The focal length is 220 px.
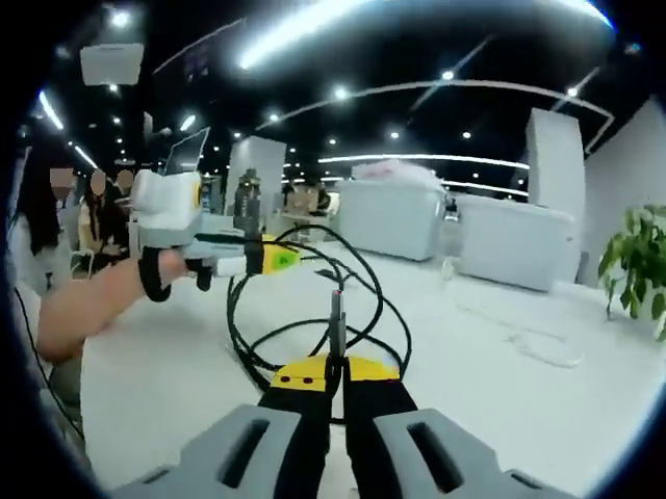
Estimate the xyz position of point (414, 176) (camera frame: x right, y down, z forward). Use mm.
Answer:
(256, -269, 740)

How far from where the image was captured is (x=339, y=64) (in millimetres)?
2274

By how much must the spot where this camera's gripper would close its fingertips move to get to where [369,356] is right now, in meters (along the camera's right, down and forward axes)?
(0.016, 0.058, 0.088)

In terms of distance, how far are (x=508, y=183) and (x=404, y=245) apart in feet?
17.135

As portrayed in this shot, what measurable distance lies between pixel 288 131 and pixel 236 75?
2.391 metres

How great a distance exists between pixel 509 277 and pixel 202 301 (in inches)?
29.67

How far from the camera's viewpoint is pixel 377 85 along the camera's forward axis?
2.610 meters

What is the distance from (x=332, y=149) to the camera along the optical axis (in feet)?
17.200

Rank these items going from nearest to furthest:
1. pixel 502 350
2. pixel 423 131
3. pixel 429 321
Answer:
pixel 502 350, pixel 429 321, pixel 423 131

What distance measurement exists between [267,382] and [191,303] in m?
0.202

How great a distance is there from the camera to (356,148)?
5.018 metres

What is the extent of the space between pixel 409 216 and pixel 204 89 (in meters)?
4.233

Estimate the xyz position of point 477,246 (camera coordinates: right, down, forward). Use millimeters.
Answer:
(398, -10, 575)

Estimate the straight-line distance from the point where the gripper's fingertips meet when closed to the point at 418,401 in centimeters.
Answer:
9.3

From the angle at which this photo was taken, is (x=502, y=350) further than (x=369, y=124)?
No

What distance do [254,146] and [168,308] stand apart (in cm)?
532.9

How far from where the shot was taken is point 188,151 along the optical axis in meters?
0.624

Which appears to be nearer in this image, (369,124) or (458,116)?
(458,116)

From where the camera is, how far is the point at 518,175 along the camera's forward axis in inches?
150.76

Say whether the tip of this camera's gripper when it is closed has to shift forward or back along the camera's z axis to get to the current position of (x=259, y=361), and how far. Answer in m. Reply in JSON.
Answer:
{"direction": "forward", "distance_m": 0.051}

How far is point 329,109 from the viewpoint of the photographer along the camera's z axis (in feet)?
12.129

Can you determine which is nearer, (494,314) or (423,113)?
(494,314)

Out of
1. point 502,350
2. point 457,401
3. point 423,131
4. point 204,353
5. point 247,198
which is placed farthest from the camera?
point 423,131

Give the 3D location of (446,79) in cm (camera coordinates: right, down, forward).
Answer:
(122.7, -204.3, 181.9)

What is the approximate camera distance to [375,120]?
386.5 centimetres

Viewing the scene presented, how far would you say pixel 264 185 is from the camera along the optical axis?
4711 mm

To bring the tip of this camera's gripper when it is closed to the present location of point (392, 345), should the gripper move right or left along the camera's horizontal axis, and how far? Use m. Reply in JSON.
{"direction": "right", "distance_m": 0.046}
